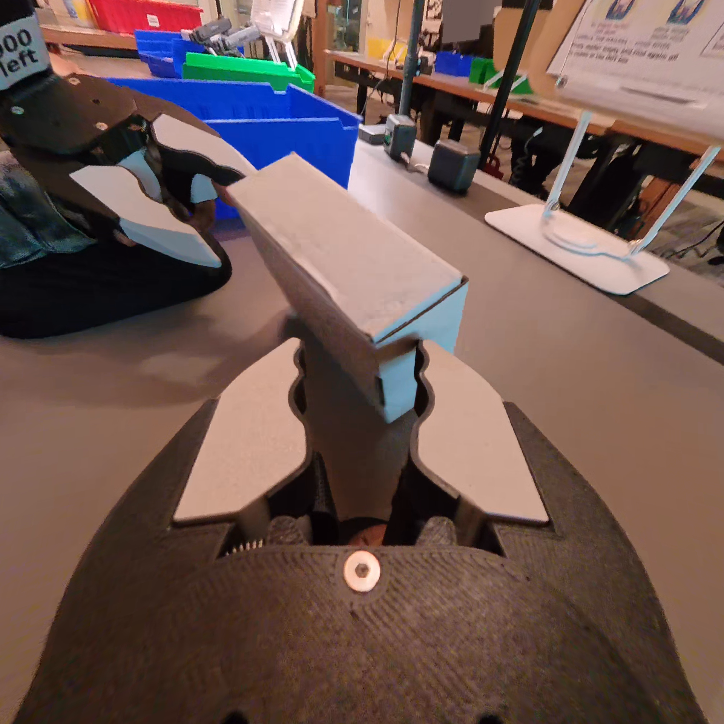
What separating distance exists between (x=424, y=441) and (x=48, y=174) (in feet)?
0.825

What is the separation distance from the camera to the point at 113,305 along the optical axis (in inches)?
9.66

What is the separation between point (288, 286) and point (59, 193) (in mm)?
133

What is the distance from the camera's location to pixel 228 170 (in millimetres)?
206

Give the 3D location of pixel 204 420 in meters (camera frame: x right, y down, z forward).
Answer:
(-0.044, 0.016, 0.084)

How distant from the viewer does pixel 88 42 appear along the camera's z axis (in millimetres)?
1155

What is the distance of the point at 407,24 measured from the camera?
2125 millimetres

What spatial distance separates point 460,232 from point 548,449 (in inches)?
16.77

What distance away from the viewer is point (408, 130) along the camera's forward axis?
59.6 cm

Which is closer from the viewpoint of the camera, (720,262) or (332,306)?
(332,306)

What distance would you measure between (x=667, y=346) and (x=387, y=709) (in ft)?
1.364

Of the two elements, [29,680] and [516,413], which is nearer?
[516,413]

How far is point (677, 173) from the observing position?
119.9cm

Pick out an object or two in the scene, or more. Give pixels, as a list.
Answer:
- green bin (243, 70)

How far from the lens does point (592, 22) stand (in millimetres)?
342

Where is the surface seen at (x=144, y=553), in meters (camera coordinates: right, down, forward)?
(-0.040, 0.035, 0.055)

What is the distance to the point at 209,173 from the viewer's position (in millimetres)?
212

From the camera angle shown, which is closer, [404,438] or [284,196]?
[284,196]
